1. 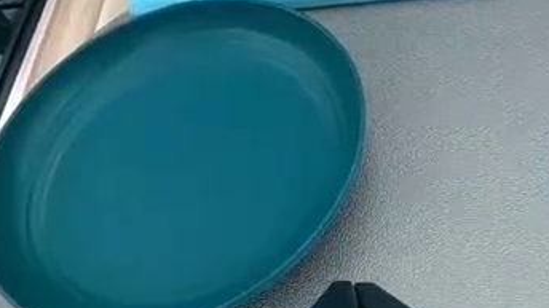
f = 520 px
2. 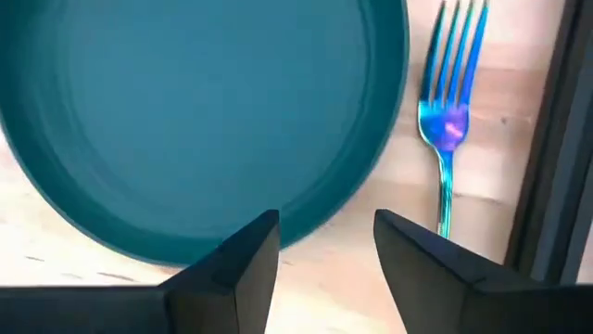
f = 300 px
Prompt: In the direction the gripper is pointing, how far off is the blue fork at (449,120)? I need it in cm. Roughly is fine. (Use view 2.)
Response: 5 cm in the pointing direction.

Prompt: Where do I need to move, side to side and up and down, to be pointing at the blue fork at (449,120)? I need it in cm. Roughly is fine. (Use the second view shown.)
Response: That's 7 cm right and 3 cm up.

